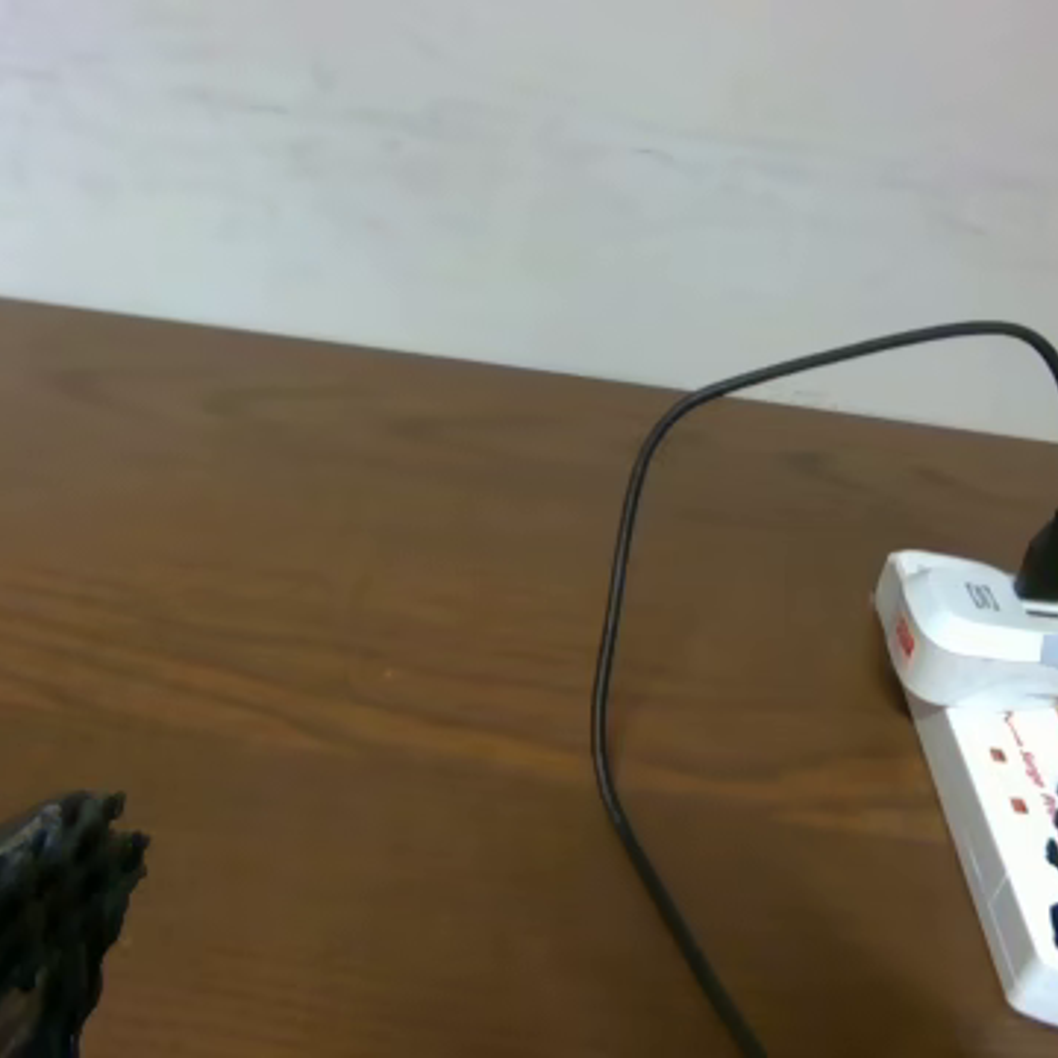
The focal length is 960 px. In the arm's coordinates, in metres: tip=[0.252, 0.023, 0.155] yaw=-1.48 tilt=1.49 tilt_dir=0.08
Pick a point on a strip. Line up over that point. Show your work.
Strip: pixel (1012, 794)
Going straight down, the gripper lands: below the image
Offset right in the image ≈ 0.153 m
Offset up in the image ≈ 0.156 m
Image right, in the arm's axes = (cos(yaw), sin(yaw)) = (cos(-1.48), sin(-1.48)) = (0.091, -0.996)
Image up, in the arm's axes = (-sin(yaw), cos(yaw)) = (0.996, 0.091)
Move = offset right × image right + offset up × image up = 0.153 × (0.091, -0.996) + 0.156 × (0.996, 0.091) = (0.169, -0.138) m
Target = tip + move = (0.252, 0.023) + (0.169, -0.138) = (0.421, -0.115) m
Length of the move = √(0.169² + (-0.138)²) = 0.218 m
Lined up before moving (within 0.02 m)? 0.218 ≥ 0.02, so no
